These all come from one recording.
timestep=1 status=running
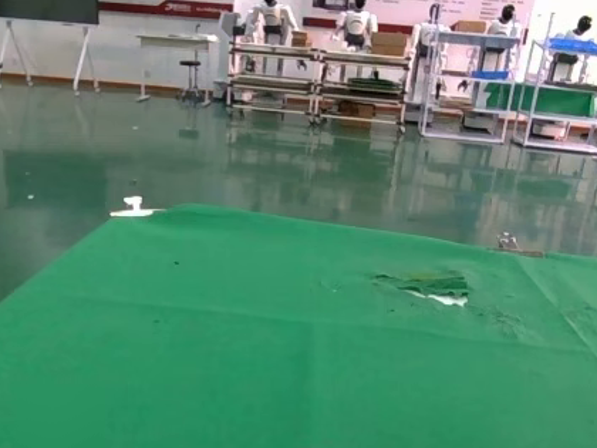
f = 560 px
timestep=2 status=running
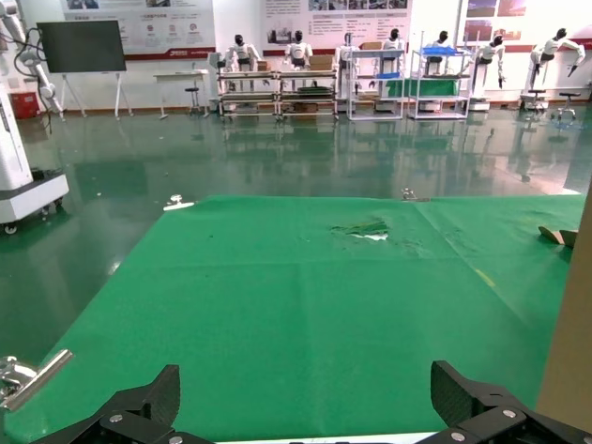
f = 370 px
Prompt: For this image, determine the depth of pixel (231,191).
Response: 310.3 centimeters

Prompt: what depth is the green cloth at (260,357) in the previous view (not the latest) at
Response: 45.4 centimeters

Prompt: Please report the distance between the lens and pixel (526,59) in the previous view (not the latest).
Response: 532.3 centimeters

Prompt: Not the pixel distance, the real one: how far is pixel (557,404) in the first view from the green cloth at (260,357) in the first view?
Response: 23.8 centimeters

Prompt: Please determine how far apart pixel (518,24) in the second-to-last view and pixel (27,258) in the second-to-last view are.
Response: 480.9 centimeters

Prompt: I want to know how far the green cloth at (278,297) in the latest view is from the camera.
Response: 50.5 centimeters

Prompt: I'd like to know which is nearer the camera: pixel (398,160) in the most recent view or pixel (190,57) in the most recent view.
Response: Pixel (398,160) in the most recent view

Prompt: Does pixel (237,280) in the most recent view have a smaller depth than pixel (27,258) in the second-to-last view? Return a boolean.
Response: True

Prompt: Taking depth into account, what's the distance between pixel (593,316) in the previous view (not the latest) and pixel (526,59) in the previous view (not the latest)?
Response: 530.9 centimeters

